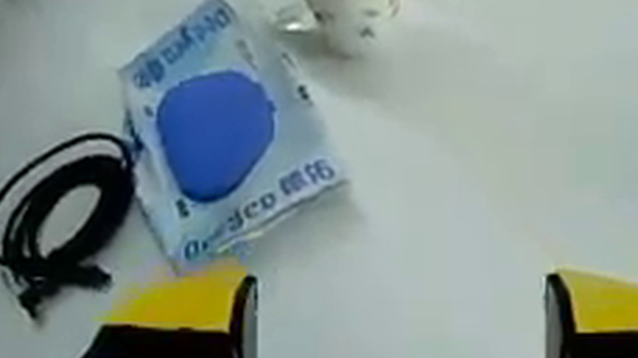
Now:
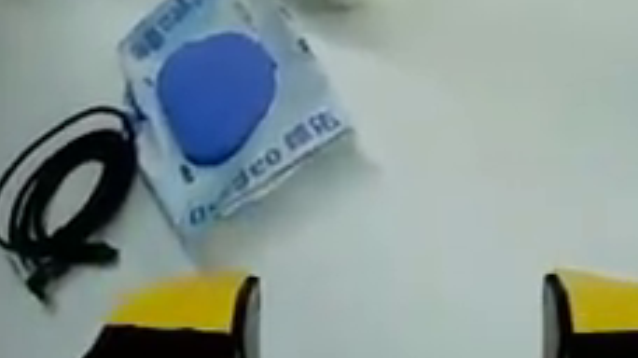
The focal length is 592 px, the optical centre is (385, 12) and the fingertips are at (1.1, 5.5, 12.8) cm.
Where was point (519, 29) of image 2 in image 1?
[513, 91]
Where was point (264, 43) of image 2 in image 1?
[264, 85]
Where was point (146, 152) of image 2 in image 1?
[144, 182]
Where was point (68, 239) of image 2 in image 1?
[62, 260]
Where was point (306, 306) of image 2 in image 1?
[295, 344]
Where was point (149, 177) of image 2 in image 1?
[145, 207]
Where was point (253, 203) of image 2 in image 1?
[246, 243]
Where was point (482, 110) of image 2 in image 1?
[473, 169]
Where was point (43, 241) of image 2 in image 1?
[36, 260]
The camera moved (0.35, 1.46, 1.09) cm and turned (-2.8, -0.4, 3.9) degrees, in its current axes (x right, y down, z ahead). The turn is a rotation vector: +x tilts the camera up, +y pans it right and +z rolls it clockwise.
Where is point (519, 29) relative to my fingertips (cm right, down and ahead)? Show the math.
Match in image 1: (513, 91)
Lens distortion: too large to triangulate
Depth by eye ≈ 31.4 cm
Right of the camera = (x − centre x) × depth / focal length = (519 − 385) × 31.4 / 592 = 7.1 cm
Down from the camera = (y − centre y) × depth / focal length = (29 − 12) × 31.4 / 592 = 0.9 cm
From the fingertips = (right, down, depth) − fingertips = (7.1, 0.9, 31.4) − (1.1, 5.5, 12.8) = (6.0, -4.6, 18.6) cm
Between the fingers? no
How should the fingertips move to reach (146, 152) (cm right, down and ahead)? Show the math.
Match in image 1: (144, 182)
Lens distortion: too large to triangulate
Depth by eye ≈ 31.9 cm
Right of the camera ≈ -14.0 cm
Down from the camera ≈ 8.2 cm
From the fingertips = (right, down, depth) − fingertips = (-14.0, 8.2, 31.9) − (1.1, 5.5, 12.8) = (-15.1, 2.7, 19.1) cm
Between the fingers? no
